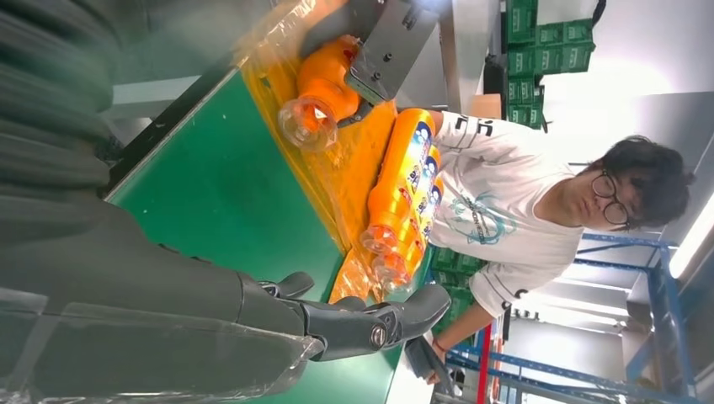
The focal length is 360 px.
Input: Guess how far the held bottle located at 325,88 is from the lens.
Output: 15.2 inches
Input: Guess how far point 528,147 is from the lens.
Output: 35.8 inches
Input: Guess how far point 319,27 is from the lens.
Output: 17.5 inches
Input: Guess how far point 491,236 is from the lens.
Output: 40.3 inches
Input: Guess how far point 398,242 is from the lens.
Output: 24.3 inches
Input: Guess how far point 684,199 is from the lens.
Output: 29.0 inches
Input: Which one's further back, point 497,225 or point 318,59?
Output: point 497,225
